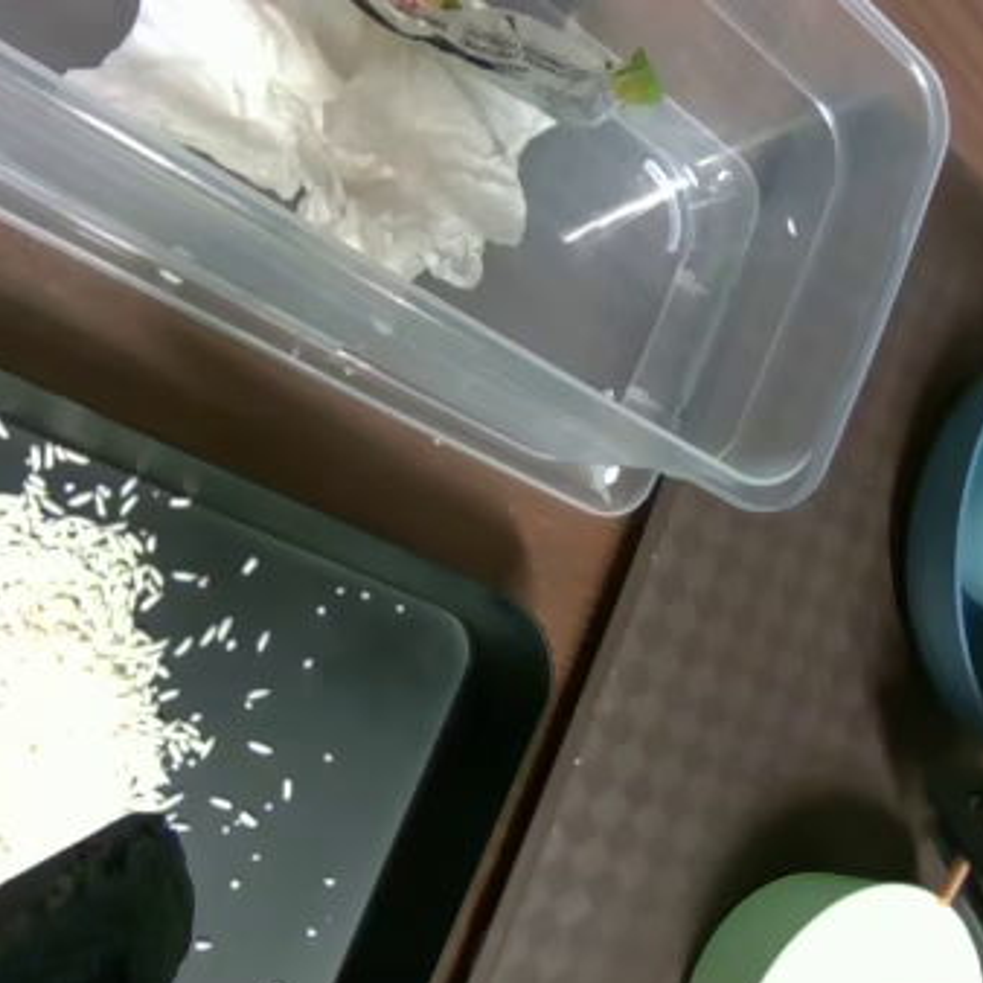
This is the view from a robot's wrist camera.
Q: Please estimate how far the white tissue at pixel x=332, y=111 lies ahead of the gripper tips along its pointing axis. Reply in plain English.
A: 189 millimetres forward.
Q: Tell me how the hand must move, in its own frame, to be at the mint-green bowl at pixel x=839, y=961. Reply in plain English.
A: Estimate: 92 millimetres right, 247 millimetres down and 188 millimetres forward.
Q: wrist camera vertical offset from the gripper axis to the white tissue at pixel x=332, y=111
Reply in plain English.
A: Around 62 millimetres up, I think.
Q: Should the TCP slide left or right to align with the white tissue at pixel x=332, y=111? Reply in plain English.
A: My answer: left.
